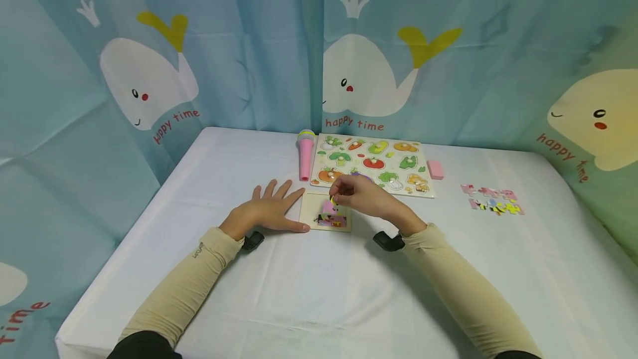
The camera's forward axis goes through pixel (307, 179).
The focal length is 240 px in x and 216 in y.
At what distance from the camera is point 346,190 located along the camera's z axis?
0.491 meters

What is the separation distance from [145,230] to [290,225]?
0.957 ft

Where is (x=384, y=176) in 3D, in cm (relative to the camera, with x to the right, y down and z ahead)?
(19.5, -0.7, 59.6)

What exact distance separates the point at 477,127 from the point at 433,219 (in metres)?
0.362

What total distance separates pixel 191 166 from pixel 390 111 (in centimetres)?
54.2

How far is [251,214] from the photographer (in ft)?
1.383

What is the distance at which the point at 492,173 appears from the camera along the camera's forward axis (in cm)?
62.7

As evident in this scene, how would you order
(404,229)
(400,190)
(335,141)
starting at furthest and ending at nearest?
(335,141), (400,190), (404,229)

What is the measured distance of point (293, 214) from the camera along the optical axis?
515 mm

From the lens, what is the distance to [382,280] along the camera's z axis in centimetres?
42.4

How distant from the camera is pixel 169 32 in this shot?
514 millimetres

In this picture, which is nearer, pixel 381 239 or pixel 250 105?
pixel 381 239

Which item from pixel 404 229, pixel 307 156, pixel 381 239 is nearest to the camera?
pixel 404 229

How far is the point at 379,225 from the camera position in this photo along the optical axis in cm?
50.1

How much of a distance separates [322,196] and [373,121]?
0.946ft

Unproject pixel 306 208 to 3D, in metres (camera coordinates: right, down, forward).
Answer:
(-0.002, 0.073, 0.531)

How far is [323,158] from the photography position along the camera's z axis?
0.645m

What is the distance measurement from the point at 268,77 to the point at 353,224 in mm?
443

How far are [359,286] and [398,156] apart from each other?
15.57 inches

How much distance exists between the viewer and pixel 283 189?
54.7 centimetres

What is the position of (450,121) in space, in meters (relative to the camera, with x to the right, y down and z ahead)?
(0.395, -0.177, 0.651)

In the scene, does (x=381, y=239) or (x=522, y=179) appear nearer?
(x=381, y=239)

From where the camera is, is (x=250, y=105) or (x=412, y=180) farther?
(x=250, y=105)
